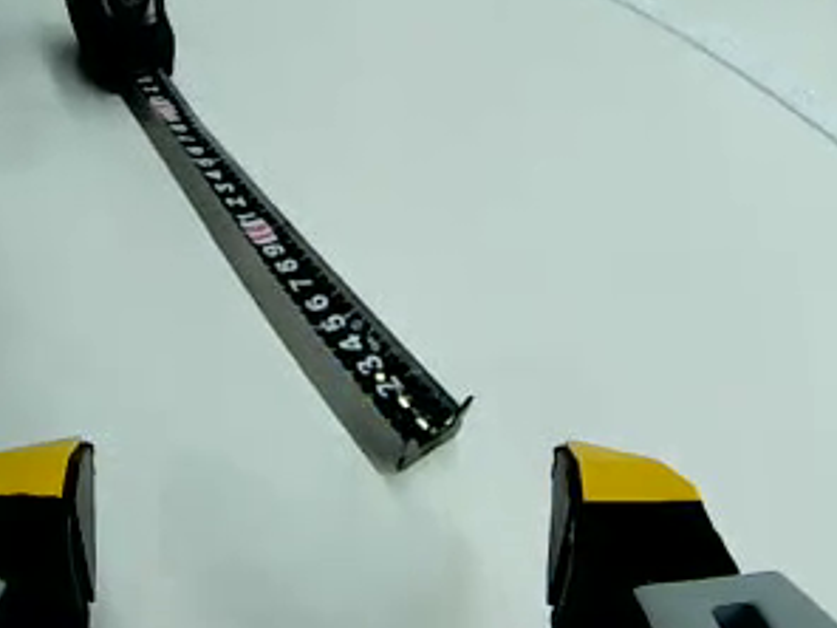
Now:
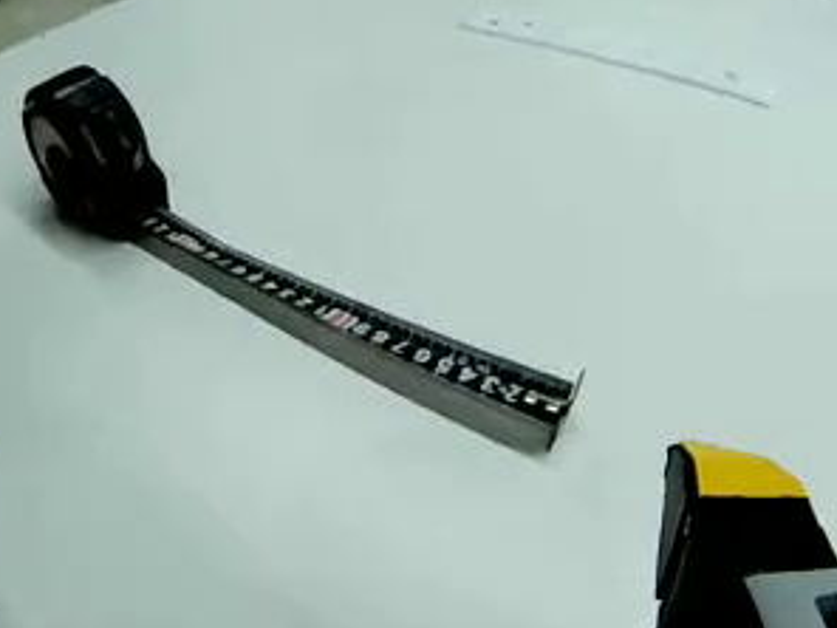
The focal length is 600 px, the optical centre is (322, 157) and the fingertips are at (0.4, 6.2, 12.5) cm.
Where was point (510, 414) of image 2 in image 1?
[372, 410]
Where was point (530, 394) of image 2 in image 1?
[407, 397]
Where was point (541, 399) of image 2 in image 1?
[415, 408]
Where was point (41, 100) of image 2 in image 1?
out of view
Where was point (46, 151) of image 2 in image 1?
out of view
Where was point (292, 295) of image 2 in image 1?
[229, 191]
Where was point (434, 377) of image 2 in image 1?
[315, 333]
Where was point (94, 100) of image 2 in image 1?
out of view
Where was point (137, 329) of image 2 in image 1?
[86, 183]
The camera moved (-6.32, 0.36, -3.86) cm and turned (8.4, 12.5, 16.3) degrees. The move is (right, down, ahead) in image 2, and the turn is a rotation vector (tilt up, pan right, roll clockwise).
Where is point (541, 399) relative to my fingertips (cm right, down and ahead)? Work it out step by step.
Same point in image 1: (415, 408)
Lens distortion: too large to triangulate
Depth by eye ≈ 19.4 cm
Right of the camera ≈ 7.9 cm
Down from the camera ≈ 8.7 cm
From the fingertips = (right, down, depth) - fingertips = (7.9, 8.7, 19.4) - (0.4, 6.2, 12.5) = (7.5, 2.5, 6.9) cm
If I closed now, would that point be between the fingertips? no
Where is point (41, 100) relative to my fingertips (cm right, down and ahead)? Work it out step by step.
Same point in image 1: out of view, so can't triangulate
Depth by eye ≈ 29.8 cm
Right of the camera ≈ -15.2 cm
Down from the camera ≈ -3.1 cm
From the fingertips = (right, down, depth) - fingertips = (-15.2, -3.1, 29.8) - (0.4, 6.2, 12.5) = (-15.6, -9.3, 17.3) cm
If I closed now, would that point be between the fingertips? no
